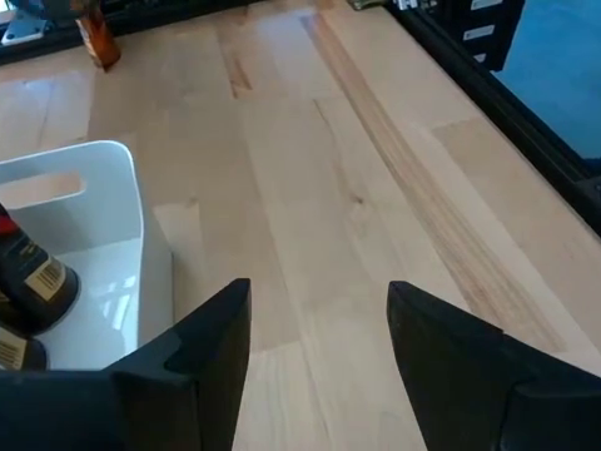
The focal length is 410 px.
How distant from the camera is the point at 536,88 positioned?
163.4cm

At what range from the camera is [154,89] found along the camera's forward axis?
1.309 feet

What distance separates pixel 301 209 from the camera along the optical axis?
284mm

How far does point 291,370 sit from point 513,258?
0.480 feet

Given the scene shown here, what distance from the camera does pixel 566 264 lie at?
0.794ft

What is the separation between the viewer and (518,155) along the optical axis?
0.985 ft

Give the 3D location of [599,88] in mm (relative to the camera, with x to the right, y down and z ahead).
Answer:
(1123, -517, 1601)

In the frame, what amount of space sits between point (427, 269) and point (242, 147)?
175 mm

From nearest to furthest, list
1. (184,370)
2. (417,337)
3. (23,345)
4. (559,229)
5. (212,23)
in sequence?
(184,370) → (417,337) → (23,345) → (559,229) → (212,23)

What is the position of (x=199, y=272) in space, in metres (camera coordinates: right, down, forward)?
(-0.065, 0.030, 0.258)

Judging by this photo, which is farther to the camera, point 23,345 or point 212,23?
point 212,23

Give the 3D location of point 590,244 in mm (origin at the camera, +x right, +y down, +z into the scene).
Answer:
(171, 12, 249)

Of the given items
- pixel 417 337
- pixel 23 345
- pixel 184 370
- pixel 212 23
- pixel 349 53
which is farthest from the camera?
pixel 212 23

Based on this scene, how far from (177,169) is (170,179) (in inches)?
0.45

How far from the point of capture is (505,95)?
33.6 cm

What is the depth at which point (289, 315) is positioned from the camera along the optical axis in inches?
9.25

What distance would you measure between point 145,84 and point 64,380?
1.408ft

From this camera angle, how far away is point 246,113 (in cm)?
35.9

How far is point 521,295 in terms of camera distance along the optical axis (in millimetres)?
232

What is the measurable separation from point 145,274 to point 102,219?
82mm

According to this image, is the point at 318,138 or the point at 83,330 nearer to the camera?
the point at 83,330

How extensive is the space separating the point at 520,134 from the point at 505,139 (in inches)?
0.40
